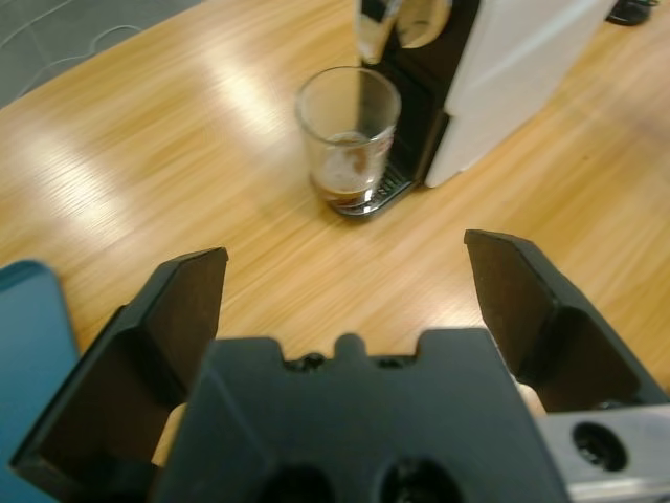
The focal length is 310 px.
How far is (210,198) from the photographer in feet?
1.03

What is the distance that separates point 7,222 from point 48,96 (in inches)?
6.74

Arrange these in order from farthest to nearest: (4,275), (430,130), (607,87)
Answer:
(607,87) → (4,275) → (430,130)

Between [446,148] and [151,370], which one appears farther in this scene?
[446,148]

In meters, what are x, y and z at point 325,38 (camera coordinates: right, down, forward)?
(-0.021, -0.298, 0.395)

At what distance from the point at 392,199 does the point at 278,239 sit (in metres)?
0.11

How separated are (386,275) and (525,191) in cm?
17.3

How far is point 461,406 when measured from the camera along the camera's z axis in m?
0.05

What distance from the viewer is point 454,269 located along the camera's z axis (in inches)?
11.45

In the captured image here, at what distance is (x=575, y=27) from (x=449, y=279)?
0.701 ft

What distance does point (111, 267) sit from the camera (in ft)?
0.95

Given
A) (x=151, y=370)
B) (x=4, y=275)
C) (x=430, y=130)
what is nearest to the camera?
(x=151, y=370)

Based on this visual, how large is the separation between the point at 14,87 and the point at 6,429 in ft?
6.40

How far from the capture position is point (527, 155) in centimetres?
33.5

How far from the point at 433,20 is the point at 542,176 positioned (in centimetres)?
23.0

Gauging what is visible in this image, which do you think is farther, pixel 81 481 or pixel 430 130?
pixel 430 130

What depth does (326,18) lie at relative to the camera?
16.04 inches

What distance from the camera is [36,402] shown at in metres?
0.25

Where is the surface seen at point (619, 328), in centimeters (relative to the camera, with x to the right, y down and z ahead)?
(24.7, 5.1, 27.3)

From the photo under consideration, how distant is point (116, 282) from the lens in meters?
0.29

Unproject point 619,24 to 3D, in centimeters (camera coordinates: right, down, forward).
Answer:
(39.0, -34.7, 41.3)

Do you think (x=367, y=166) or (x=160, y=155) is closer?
(x=367, y=166)

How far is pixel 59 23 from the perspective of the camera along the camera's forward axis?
4.990ft
